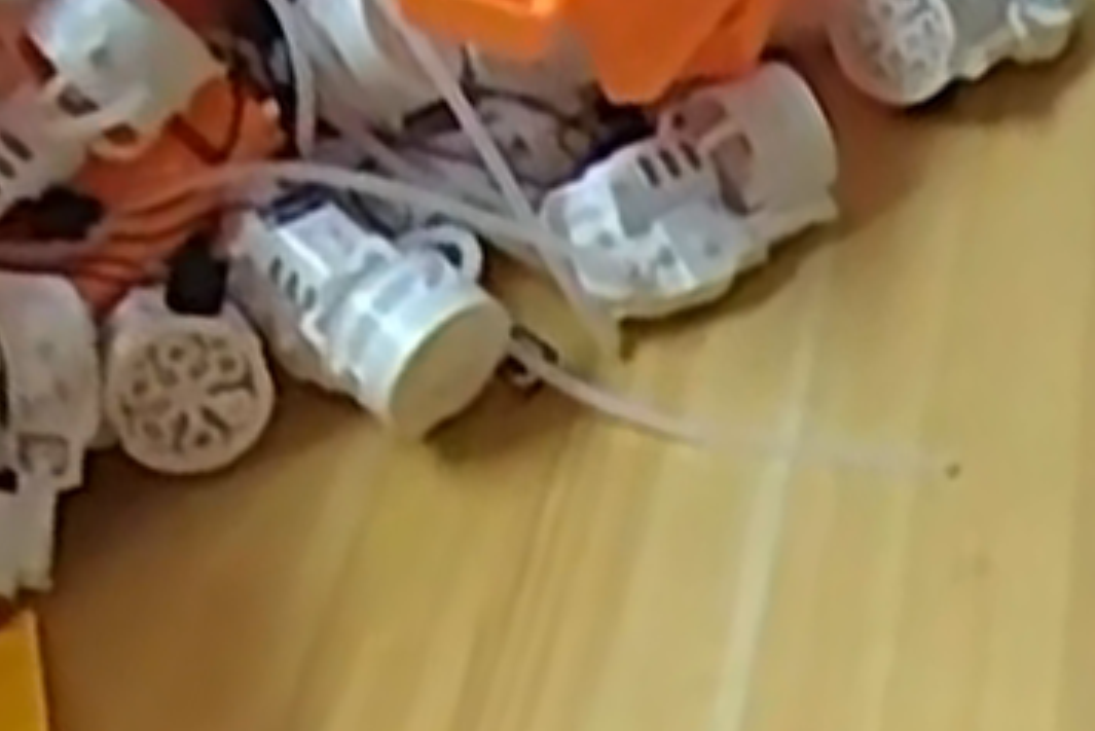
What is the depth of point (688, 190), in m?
0.532
